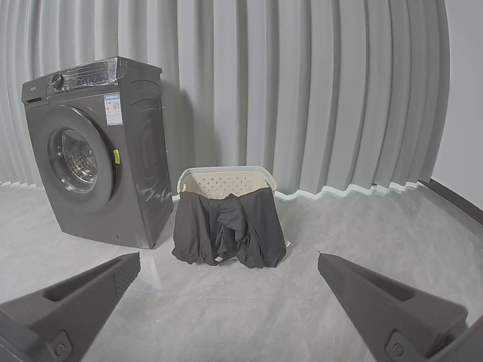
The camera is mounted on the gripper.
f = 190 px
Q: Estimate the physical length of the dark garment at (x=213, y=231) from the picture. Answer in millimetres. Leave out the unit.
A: 402
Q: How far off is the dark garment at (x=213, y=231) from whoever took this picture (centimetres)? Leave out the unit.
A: 68.1
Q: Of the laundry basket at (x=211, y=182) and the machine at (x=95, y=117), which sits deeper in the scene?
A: laundry basket
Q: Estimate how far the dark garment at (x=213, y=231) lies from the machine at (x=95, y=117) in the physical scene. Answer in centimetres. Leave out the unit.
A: 61.2
